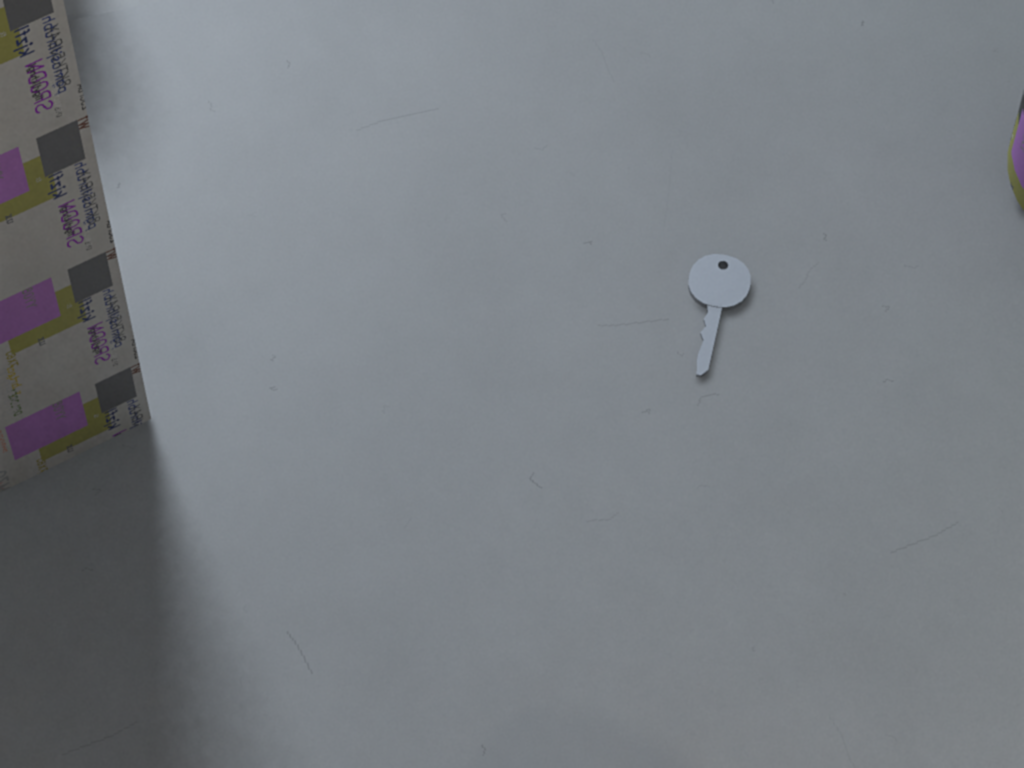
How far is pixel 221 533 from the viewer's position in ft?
3.49

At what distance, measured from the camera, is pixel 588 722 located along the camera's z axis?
1.03 meters

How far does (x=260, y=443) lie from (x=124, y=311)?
90 mm

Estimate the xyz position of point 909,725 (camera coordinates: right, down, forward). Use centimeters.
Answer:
(14.0, 12.0, 102.7)

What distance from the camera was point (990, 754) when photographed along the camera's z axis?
102.1cm

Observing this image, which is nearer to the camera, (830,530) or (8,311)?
(8,311)

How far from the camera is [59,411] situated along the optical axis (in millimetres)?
1047

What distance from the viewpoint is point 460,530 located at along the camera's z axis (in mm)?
1064

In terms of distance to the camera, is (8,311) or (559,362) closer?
(8,311)

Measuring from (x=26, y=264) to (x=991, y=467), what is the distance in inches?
14.27

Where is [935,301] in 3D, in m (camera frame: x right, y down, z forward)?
(0.161, -0.031, 1.113)

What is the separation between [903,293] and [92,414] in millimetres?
310

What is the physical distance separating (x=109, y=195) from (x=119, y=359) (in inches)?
4.57

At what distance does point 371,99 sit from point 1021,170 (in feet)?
0.84

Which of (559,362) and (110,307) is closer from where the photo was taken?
(110,307)

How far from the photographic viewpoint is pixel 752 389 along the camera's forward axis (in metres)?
1.09

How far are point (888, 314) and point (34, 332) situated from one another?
0.33 meters

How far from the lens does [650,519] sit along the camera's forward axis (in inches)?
41.99

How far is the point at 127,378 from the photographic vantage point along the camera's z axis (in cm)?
105.4

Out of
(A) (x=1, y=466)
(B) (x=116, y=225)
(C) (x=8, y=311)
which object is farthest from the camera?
(B) (x=116, y=225)

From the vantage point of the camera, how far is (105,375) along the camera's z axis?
1044 mm

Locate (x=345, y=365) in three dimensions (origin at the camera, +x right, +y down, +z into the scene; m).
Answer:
(-0.063, -0.007, 1.098)

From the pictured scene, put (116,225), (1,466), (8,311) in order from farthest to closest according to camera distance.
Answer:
(116,225)
(1,466)
(8,311)
